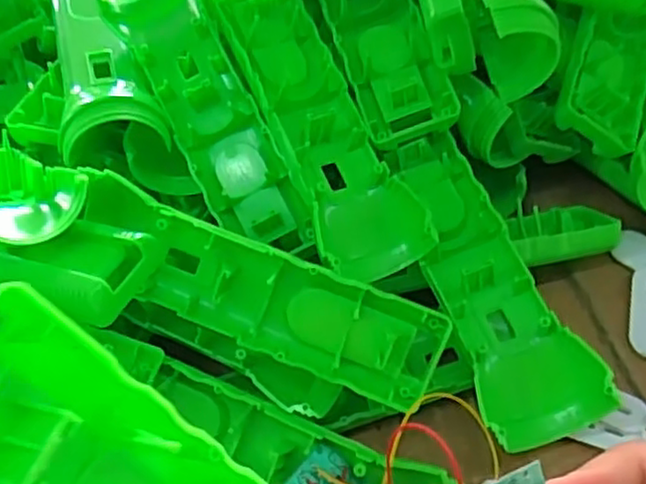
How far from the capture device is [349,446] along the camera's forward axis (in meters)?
0.274

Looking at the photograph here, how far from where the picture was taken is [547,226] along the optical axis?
1.177 ft

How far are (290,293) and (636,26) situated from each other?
233mm

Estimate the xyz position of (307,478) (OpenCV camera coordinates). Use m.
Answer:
(-0.006, 0.094, 0.275)

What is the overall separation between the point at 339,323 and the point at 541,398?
0.090 metres

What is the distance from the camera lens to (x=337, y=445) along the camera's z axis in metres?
0.276

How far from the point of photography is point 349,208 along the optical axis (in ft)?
1.035

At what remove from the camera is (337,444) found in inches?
10.85

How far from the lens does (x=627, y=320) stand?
0.341 metres

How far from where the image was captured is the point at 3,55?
418mm

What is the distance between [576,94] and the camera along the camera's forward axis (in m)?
0.348

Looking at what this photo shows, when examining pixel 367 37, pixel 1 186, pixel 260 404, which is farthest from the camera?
pixel 367 37

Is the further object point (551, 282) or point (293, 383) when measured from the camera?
point (551, 282)

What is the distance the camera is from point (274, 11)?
1.131 feet

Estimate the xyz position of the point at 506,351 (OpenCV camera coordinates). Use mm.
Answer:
(79, 47, 307)

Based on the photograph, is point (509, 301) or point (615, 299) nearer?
point (509, 301)

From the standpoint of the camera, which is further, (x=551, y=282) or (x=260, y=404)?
(x=551, y=282)

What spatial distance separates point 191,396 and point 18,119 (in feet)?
0.558

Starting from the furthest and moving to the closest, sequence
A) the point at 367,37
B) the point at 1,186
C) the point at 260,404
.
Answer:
1. the point at 367,37
2. the point at 1,186
3. the point at 260,404

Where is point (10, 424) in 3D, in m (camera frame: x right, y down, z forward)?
(-0.052, 0.031, 0.112)

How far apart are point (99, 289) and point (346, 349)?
0.336 ft

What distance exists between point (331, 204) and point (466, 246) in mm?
67

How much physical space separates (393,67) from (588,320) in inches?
6.13
